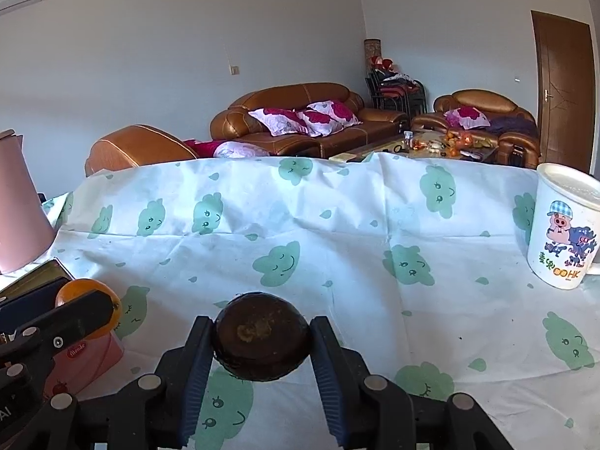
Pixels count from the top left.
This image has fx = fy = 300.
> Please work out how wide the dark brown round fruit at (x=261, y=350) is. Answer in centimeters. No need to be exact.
Probably around 3 centimeters.
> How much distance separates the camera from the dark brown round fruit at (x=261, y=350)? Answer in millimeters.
Roughly 100 millimeters from the viewpoint.
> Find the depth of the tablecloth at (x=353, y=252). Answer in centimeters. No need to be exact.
About 27 centimeters.
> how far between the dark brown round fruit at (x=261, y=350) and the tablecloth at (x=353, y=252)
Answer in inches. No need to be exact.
Looks like 8 inches.
